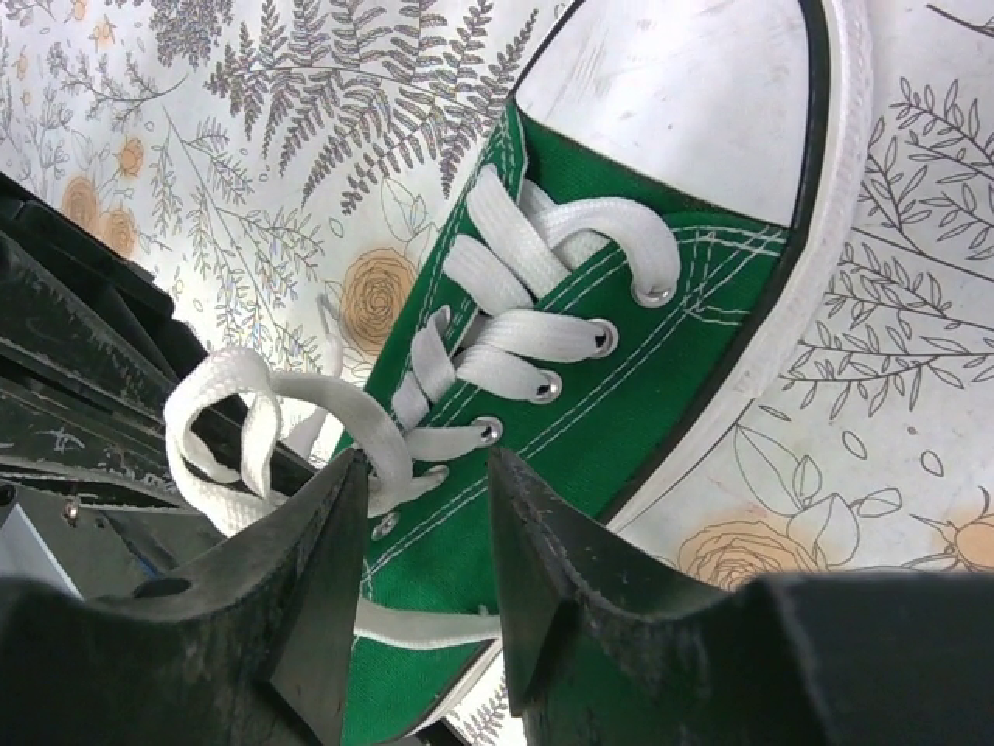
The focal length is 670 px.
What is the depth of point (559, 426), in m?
0.164
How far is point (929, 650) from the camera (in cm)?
3.2
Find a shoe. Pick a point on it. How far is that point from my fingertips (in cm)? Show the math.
Where the fingertips would meet: at (425, 463), depth: about 14.9 cm
Shoe: at (629, 268), depth: about 14.7 cm
Ahead = object depth - fingertip depth = 14.7 - 14.9 = -0.2 cm
Right of the fingertips: about 4.5 cm
Down from the fingertips: about -4.3 cm
Distance = sqrt(ahead^2 + right^2 + down^2) = sqrt((-0.2)^2 + 4.5^2 + (-4.3)^2) = 6.2 cm
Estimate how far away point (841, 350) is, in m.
0.161
